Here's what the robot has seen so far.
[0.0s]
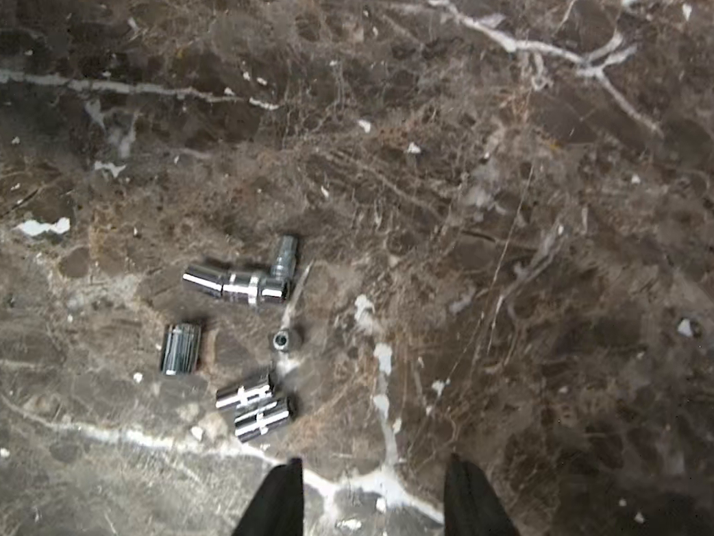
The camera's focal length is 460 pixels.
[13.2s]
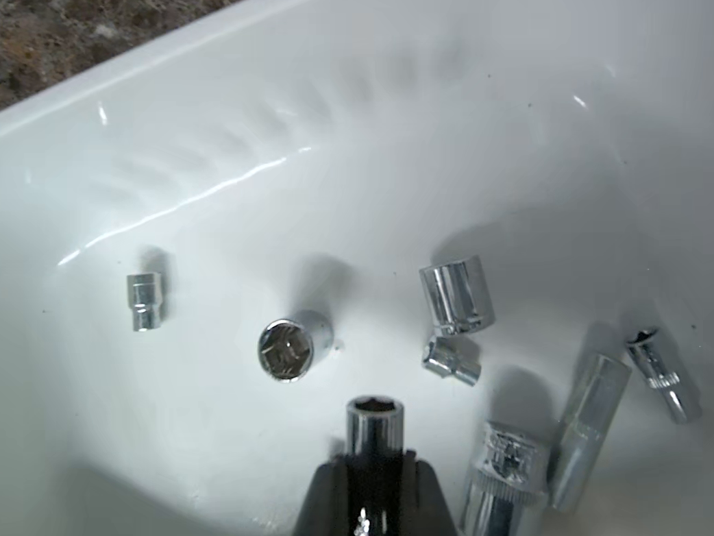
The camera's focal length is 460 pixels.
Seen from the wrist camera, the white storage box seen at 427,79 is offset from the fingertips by 1.8 centimetres to the right.
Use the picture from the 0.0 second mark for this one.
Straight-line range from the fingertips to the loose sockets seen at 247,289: 13.7 centimetres.
